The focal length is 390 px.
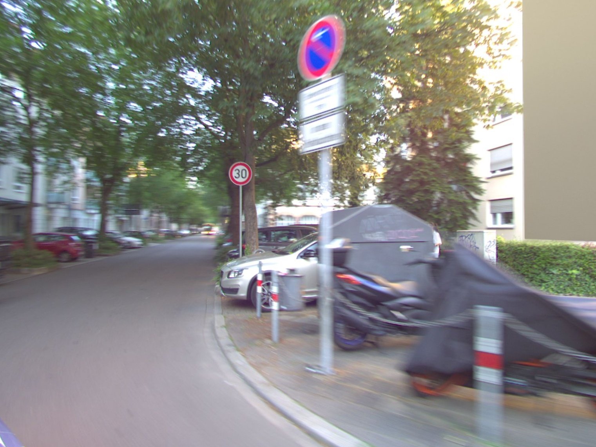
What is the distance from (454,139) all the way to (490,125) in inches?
30.8

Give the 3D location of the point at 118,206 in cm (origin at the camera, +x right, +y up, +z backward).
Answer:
(-1720, 163, -3738)

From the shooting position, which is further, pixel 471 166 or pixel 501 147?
pixel 471 166

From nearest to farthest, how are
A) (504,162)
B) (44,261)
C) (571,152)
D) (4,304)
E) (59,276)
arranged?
(4,304), (59,276), (44,261), (571,152), (504,162)

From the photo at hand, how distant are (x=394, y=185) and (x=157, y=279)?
1287cm

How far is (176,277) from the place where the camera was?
1380 centimetres

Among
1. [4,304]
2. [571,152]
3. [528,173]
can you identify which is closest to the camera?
[4,304]

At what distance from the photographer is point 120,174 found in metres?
26.7

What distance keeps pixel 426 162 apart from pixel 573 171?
19.8 feet

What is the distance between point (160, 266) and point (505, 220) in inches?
722

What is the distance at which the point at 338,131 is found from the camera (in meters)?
3.76

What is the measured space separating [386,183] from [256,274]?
1487 centimetres

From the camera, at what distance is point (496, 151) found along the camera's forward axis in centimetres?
2165

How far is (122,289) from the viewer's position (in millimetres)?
10869

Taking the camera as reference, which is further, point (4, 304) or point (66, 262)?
point (66, 262)

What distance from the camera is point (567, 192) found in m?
17.3

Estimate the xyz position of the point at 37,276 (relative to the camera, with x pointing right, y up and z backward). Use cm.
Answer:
(-996, -197, -1490)

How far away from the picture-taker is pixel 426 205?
1879 cm

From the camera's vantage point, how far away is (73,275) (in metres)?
15.1

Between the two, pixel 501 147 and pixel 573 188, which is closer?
pixel 573 188

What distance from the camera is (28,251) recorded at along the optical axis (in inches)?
619

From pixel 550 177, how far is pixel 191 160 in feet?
65.1

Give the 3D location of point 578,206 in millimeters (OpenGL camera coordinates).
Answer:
(12287, 733, -17215)
